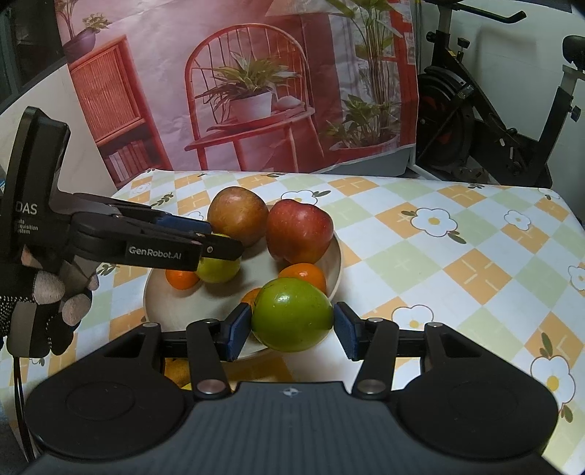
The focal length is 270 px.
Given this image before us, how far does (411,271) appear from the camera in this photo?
23.6 cm

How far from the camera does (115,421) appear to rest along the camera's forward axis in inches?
1.46

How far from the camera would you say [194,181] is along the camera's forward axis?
1.604 feet

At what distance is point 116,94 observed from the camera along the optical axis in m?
0.603

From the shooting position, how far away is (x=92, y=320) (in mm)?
255

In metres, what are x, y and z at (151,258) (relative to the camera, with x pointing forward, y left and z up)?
(0.146, 0.081, -0.011)

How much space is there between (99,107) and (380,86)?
3.262 ft

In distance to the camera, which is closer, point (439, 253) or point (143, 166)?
point (439, 253)

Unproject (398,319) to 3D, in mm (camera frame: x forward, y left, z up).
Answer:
(202, -87, -63)

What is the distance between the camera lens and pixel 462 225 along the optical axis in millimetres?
269

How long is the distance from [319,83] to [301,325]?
3.030ft

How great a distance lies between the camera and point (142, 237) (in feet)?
0.453

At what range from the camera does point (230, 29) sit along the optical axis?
62.7 centimetres

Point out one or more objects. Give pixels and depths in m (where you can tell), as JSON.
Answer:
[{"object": "russet apple", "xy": [237, 221], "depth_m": 0.266}, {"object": "plate", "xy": [338, 261], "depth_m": 0.230}, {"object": "orange", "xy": [181, 277]}, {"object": "large green fruit", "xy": [292, 314], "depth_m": 0.126}, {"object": "red apple", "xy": [299, 230], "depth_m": 0.224}, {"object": "checked table", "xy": [438, 255], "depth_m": 0.243}]

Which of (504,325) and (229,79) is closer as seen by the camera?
(504,325)

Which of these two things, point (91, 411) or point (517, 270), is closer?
point (91, 411)

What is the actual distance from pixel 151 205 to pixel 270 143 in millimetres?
557

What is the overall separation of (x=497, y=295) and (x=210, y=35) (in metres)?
0.894
